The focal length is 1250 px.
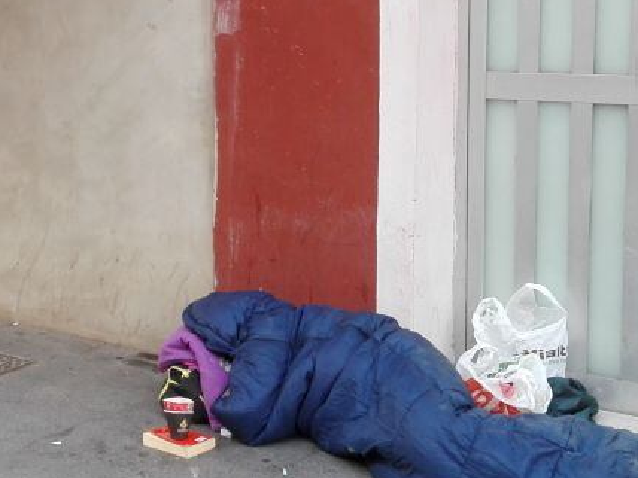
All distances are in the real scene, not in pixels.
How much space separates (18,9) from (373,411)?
2.89 metres

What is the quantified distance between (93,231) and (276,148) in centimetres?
121

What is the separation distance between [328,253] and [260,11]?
1.04 m

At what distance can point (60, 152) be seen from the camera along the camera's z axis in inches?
237

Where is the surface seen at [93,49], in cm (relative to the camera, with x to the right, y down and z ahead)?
(-106, -89, 576)

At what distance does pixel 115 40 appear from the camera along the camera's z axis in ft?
18.6

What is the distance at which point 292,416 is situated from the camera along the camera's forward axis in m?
4.72

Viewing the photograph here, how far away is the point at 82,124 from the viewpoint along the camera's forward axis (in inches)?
231

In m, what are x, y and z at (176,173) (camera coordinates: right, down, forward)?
(-0.64, -0.29, 5.57)

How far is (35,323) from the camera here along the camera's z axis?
631 cm

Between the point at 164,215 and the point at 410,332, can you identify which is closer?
the point at 410,332

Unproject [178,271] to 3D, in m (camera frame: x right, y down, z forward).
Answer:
(-0.64, 0.15, 5.65)

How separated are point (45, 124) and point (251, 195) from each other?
1.33 meters

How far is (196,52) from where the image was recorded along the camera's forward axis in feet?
17.7

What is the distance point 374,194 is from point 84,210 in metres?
1.67

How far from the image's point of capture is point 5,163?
628 cm

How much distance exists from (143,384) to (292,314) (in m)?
0.89

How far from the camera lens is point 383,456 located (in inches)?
173

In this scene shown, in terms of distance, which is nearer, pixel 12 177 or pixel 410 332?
pixel 410 332

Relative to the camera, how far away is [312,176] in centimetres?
515

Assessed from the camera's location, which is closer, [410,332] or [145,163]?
[410,332]
